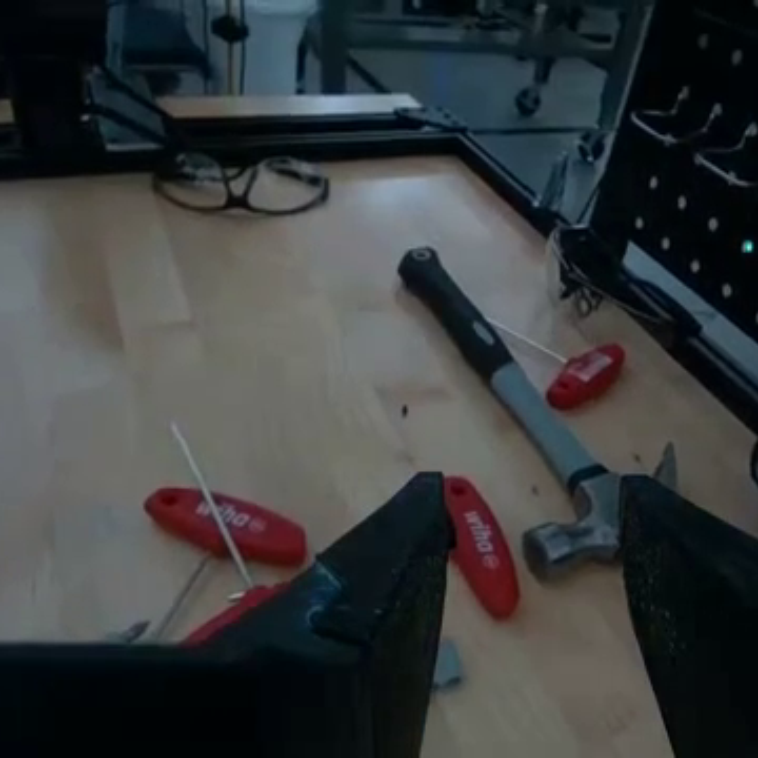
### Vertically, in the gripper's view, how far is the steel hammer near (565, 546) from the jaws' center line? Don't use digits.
five inches down

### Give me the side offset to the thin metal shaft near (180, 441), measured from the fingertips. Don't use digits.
six inches left

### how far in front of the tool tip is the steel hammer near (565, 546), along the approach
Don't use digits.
seven inches

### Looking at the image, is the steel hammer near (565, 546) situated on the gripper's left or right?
right

